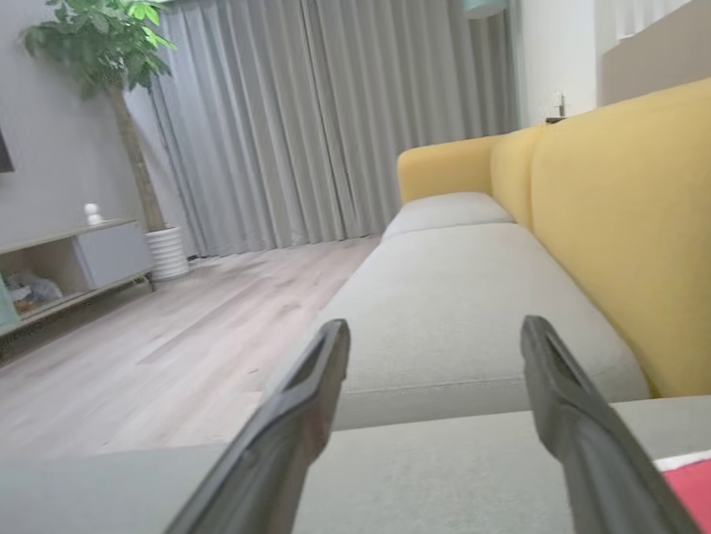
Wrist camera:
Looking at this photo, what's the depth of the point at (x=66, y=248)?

101.7 inches.

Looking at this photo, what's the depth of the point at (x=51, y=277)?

104.5 inches.

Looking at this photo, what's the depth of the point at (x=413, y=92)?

135.5 inches.

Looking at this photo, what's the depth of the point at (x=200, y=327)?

84.1 inches.

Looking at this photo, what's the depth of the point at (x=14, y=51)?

109.1 inches.

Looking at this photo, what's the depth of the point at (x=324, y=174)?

147.4 inches.

